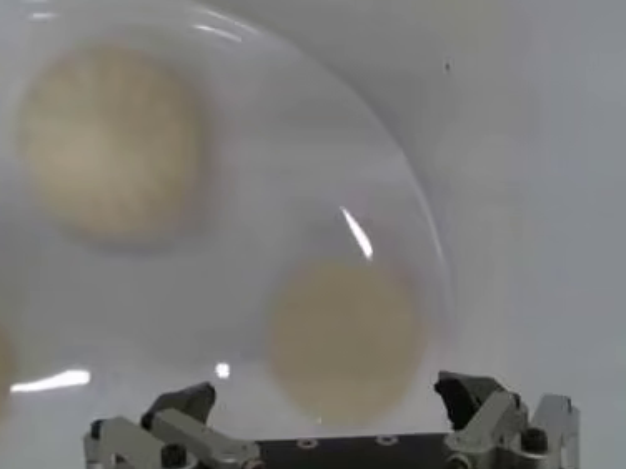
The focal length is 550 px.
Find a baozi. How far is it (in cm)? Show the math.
Location: (342, 338)
Edge pixels: (345, 263), (345, 423)
Apparent span = 423 - 263 = 160 px
Physical span ≈ 8.6 cm
Distance = focal length × physical span / apparent span = 550 × 8.6 / 160 = 29.6 cm
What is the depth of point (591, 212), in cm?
35.3
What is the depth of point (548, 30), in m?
0.345
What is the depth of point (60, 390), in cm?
24.9
